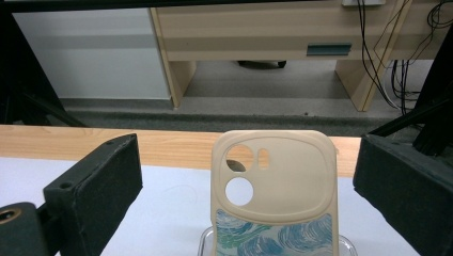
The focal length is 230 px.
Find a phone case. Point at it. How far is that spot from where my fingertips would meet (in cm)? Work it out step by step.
Where the fingertips would meet: at (244, 141), depth ≈ 11.2 cm
Phone case: at (275, 198), depth ≈ 15.0 cm
Forward = object depth - fingertip depth = 15.0 - 11.2 = 3.8 cm
Right of the fingertips ≈ 2.3 cm
Down from the fingertips ≈ 4.0 cm
Total distance = √(forward² + right² + down²) = √(3.8² + 2.3² + 4.0²) = 6.0 cm
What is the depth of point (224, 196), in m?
0.154
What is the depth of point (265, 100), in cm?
156.4
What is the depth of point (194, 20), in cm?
120.0
